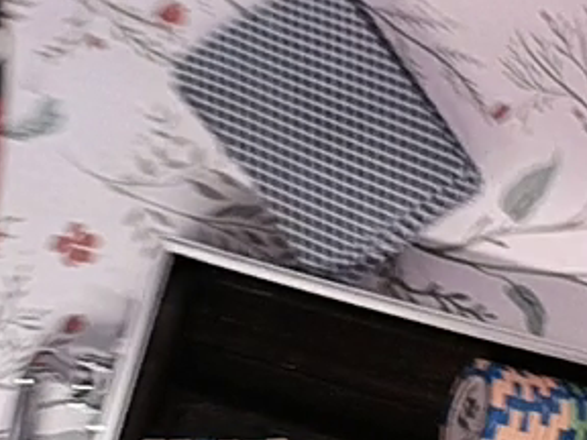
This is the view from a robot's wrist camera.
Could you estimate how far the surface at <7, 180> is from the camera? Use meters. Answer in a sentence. It's about 0.245 metres away.
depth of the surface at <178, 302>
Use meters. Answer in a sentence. The surface at <178, 302> sits about 0.212 metres away.
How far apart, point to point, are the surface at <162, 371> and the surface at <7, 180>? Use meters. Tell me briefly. Roughly 0.097 metres.
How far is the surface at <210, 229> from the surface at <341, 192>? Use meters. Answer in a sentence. I'd say 0.052 metres.
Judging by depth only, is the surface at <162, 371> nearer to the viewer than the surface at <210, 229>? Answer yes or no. Yes.
